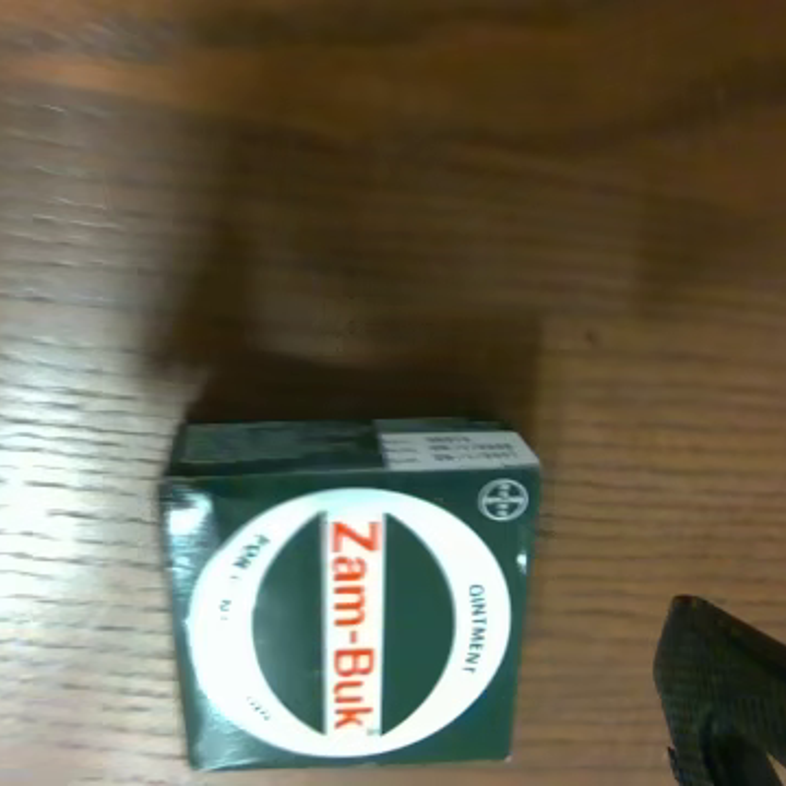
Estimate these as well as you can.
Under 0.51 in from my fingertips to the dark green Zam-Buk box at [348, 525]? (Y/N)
N

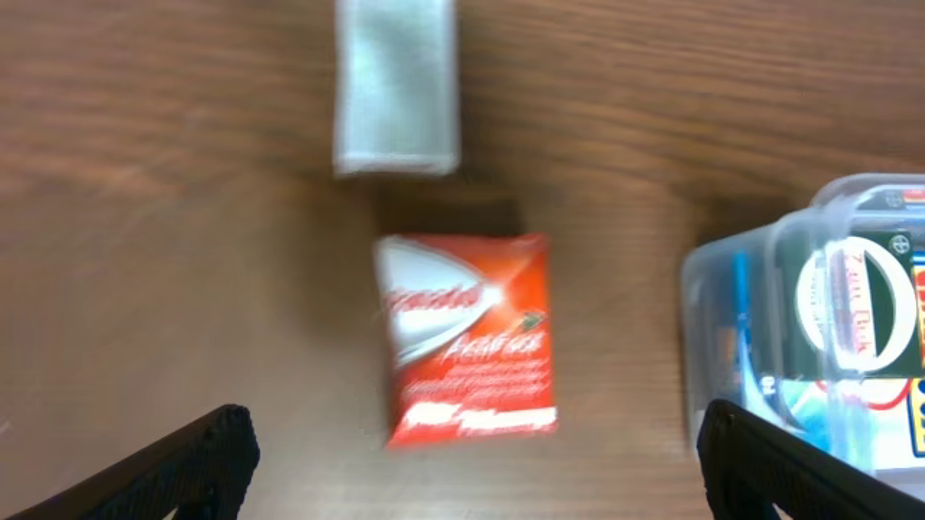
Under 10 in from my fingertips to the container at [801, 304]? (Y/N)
Y

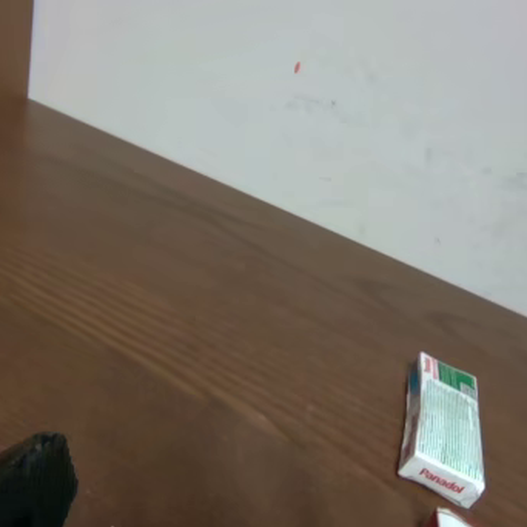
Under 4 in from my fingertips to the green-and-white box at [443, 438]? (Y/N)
N

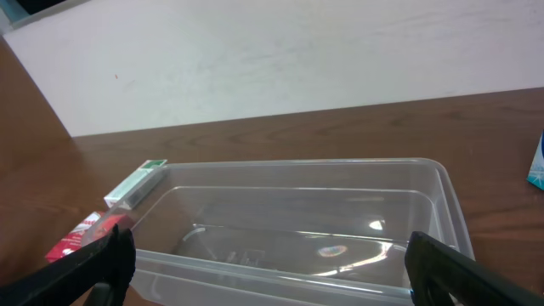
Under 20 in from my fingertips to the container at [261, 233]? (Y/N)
Y

